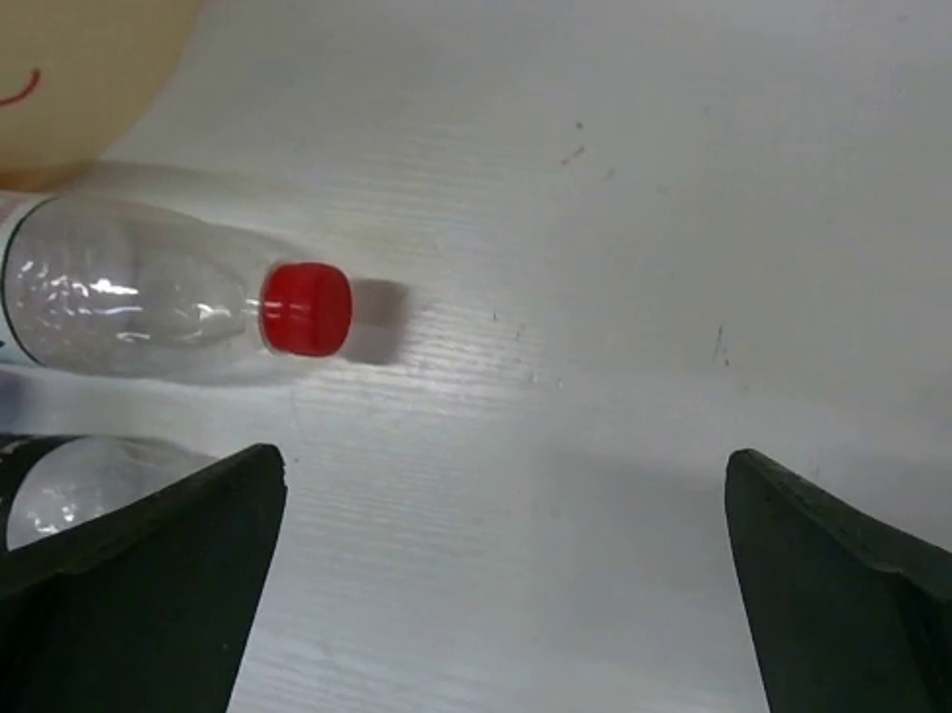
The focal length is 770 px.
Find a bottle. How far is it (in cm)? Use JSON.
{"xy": [89, 285], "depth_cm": 24.7}
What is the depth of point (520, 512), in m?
0.28
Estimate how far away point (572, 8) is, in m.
0.28
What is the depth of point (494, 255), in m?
0.28
